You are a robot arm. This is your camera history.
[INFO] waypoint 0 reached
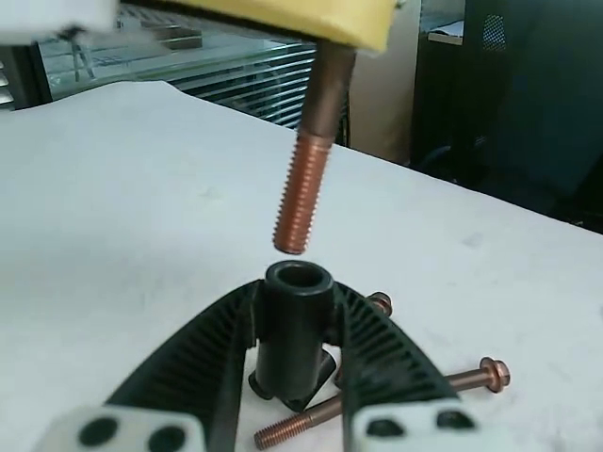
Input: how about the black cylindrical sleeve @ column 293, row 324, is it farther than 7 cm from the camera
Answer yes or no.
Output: yes
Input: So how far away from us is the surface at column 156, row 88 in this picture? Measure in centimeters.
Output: approx. 70.8 cm
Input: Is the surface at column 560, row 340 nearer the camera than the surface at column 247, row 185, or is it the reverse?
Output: the surface at column 560, row 340
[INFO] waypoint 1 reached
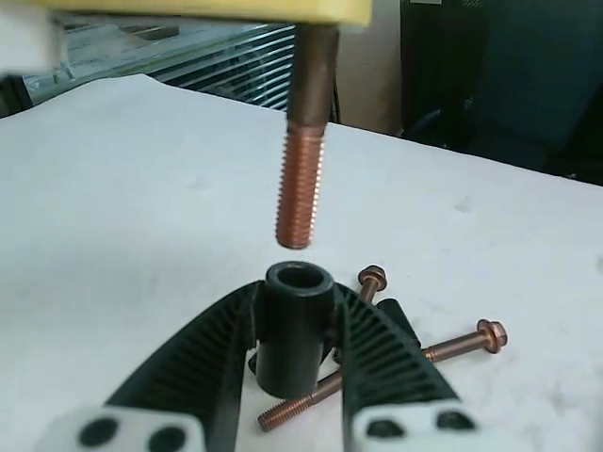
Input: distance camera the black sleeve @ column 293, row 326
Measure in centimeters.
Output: approx. 12.4 cm
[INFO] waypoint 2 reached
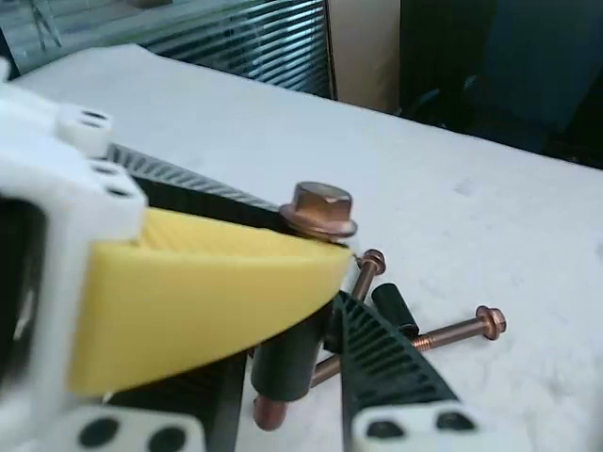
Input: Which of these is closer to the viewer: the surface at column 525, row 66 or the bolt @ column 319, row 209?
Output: the bolt @ column 319, row 209
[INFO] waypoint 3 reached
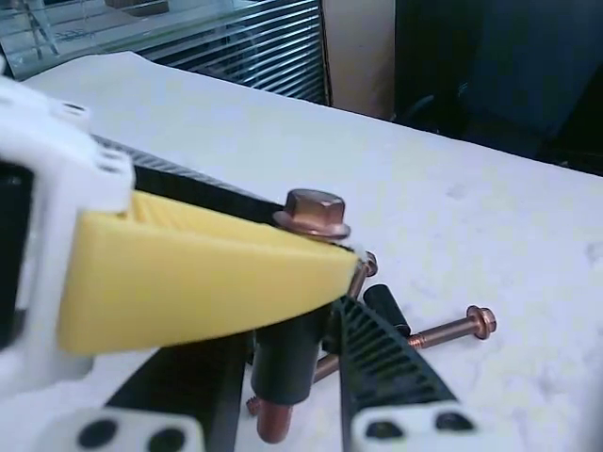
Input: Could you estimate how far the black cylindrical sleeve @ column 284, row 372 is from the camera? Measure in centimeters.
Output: approx. 12.3 cm
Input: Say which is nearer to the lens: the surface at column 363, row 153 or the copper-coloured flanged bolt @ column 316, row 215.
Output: the copper-coloured flanged bolt @ column 316, row 215
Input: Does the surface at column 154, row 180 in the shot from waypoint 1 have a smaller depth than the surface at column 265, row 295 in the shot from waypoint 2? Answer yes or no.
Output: no
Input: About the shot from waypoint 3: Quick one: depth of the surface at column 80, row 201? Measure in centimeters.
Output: approx. 6.8 cm
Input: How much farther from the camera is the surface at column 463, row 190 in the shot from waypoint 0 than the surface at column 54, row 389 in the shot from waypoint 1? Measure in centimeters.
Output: 21.3 cm
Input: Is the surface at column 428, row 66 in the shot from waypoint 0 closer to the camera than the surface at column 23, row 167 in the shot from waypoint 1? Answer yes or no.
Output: no
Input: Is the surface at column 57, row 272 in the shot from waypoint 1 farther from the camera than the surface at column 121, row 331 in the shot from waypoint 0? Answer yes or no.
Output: yes
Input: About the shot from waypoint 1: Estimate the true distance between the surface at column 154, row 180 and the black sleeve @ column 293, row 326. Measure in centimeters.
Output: approx. 35.9 cm
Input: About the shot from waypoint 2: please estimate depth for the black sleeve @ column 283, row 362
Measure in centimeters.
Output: approx. 12.1 cm
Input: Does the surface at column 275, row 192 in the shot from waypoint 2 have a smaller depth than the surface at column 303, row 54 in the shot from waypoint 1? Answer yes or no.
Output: no
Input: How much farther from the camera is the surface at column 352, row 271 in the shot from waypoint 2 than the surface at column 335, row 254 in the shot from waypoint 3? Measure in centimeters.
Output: 19.4 cm
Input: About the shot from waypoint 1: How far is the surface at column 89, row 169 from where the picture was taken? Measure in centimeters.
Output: approx. 46.2 cm
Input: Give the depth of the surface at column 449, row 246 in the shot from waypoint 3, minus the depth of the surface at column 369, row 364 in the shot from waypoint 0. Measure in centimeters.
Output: 23.6 cm
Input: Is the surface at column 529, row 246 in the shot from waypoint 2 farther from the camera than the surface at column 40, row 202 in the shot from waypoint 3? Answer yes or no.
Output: yes
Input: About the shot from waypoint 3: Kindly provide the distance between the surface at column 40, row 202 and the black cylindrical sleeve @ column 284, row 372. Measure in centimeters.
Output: approx. 8.1 cm
